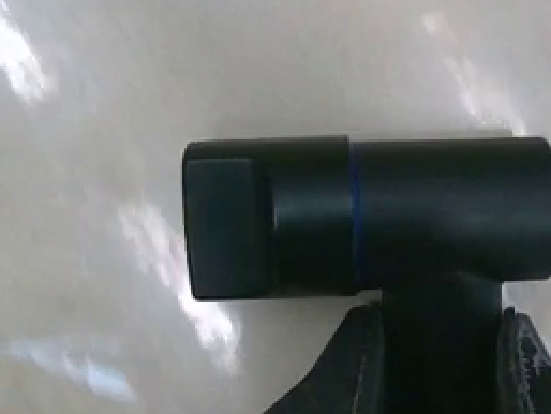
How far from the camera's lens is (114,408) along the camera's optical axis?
6.20 inches

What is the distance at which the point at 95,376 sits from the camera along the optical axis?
157mm

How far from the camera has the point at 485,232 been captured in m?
0.12

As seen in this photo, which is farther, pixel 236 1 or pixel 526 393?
pixel 236 1

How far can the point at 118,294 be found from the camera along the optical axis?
0.15 meters

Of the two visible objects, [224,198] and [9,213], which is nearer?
[224,198]

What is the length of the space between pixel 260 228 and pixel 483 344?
0.04 m

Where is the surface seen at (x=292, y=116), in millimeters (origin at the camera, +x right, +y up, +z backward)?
(3, 15, -148)

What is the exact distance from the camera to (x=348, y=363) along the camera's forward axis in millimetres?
112

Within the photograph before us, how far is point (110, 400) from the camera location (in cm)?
15.7

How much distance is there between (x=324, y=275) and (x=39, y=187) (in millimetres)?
54

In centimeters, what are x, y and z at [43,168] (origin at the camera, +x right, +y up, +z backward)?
(-3.8, 0.6, -15.2)

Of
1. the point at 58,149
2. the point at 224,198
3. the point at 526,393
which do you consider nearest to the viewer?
the point at 526,393

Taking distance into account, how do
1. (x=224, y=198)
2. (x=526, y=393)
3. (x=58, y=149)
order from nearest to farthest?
(x=526, y=393) < (x=224, y=198) < (x=58, y=149)

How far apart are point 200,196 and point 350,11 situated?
0.04 meters

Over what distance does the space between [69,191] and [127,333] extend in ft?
0.09

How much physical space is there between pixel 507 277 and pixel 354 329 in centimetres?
2.5

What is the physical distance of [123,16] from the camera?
0.484 ft

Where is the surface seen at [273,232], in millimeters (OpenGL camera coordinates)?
(0, -4, -126)

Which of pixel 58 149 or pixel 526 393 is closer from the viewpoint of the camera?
pixel 526 393

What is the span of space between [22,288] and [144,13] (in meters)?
0.05

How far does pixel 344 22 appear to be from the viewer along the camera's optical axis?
0.476 ft

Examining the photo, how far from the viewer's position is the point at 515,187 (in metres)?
0.12
